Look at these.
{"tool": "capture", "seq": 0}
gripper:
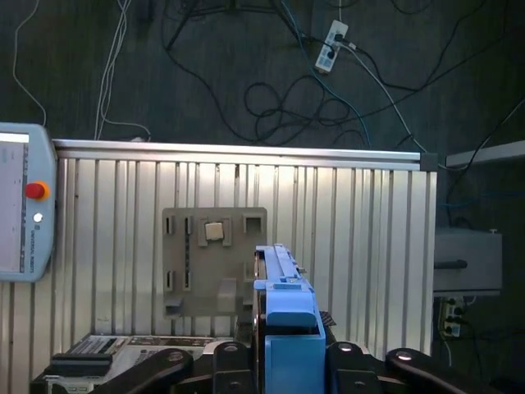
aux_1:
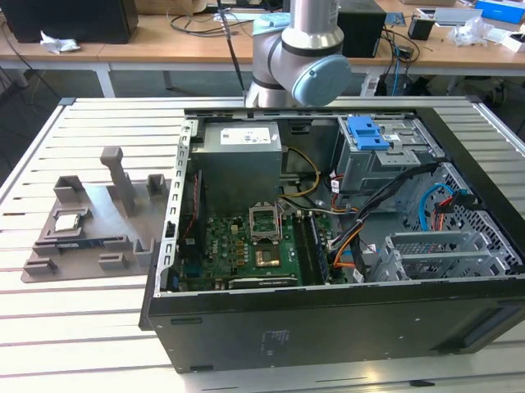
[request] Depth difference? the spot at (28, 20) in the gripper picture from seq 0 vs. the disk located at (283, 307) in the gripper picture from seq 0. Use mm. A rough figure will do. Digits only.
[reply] 1341
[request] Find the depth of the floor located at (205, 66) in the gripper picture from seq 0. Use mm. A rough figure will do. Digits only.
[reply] 1483
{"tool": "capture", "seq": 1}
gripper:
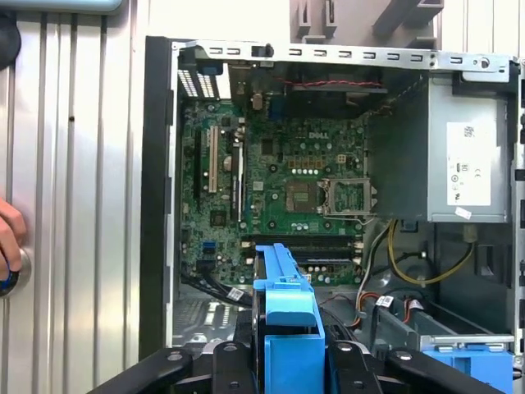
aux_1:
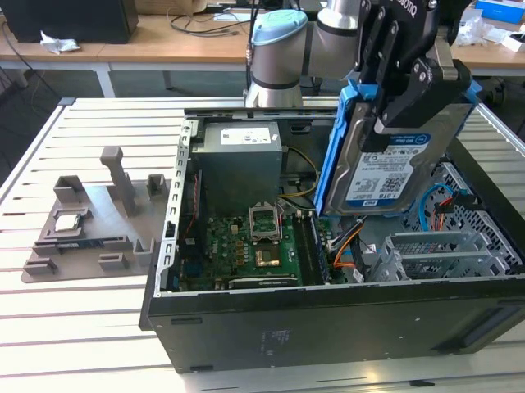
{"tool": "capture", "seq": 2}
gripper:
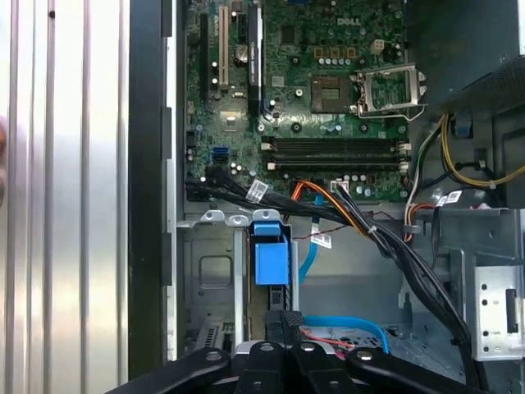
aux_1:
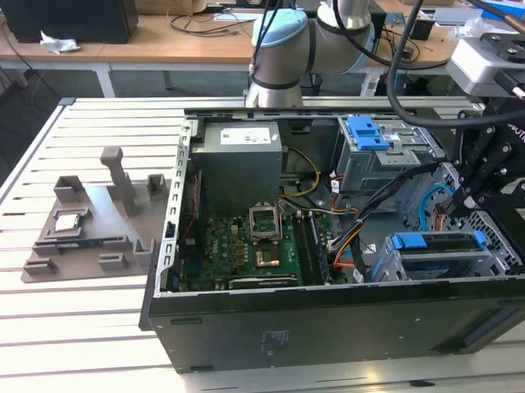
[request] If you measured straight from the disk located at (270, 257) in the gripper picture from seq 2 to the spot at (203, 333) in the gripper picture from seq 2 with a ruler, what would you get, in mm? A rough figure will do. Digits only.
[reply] 170
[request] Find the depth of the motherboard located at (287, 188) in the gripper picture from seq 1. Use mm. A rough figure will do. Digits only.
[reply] 435
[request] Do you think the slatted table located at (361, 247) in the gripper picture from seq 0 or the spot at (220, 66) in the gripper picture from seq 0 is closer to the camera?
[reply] slatted table located at (361, 247) in the gripper picture from seq 0
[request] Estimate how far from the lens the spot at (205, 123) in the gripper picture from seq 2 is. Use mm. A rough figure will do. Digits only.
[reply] 350
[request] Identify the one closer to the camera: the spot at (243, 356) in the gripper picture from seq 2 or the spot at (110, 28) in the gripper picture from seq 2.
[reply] spot at (243, 356) in the gripper picture from seq 2
